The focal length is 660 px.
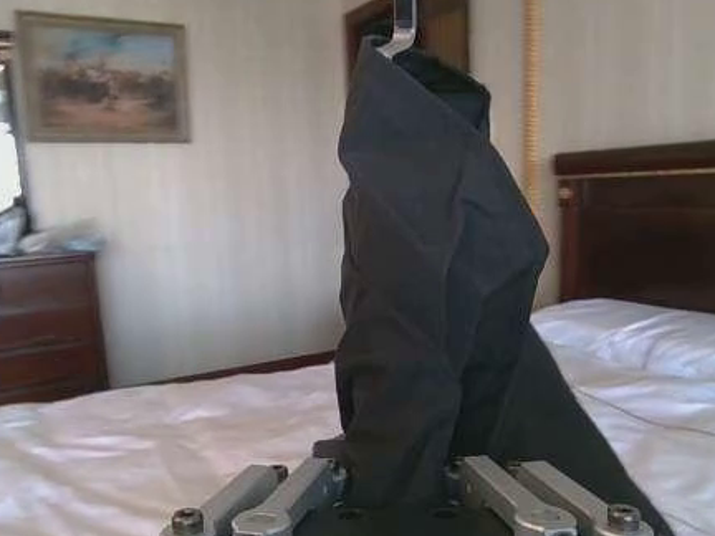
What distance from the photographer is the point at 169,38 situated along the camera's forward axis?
11.517 ft

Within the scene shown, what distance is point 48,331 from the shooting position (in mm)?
2890

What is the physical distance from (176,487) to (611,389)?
0.871m

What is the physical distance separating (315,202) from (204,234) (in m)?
0.716

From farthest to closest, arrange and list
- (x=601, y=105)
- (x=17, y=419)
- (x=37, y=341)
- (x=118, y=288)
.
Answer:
1. (x=118, y=288)
2. (x=37, y=341)
3. (x=601, y=105)
4. (x=17, y=419)

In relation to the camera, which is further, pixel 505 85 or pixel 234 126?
pixel 234 126

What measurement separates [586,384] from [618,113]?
1.296 m

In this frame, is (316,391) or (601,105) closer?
(316,391)

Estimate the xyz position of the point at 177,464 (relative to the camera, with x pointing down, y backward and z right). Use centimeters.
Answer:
(36.8, -119.8, -33.6)

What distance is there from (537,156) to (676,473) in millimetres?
1860

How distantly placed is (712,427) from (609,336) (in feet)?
2.618

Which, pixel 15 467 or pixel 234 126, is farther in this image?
pixel 234 126

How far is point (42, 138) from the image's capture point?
324.6 cm

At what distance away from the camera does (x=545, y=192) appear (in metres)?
2.649

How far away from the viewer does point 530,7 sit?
2625mm

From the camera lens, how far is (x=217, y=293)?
3.772m

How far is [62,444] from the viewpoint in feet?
4.308

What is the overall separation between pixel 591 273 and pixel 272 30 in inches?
93.49

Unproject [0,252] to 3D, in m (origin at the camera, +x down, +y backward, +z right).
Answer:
(-0.067, -2.804, -1.549)

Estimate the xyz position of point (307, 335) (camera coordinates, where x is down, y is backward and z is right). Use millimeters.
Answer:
(422, -4058, -313)

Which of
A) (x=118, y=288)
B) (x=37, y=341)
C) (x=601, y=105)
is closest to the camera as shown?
(x=601, y=105)

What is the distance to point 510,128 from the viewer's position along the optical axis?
279.6 centimetres

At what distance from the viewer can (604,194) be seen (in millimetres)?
2330
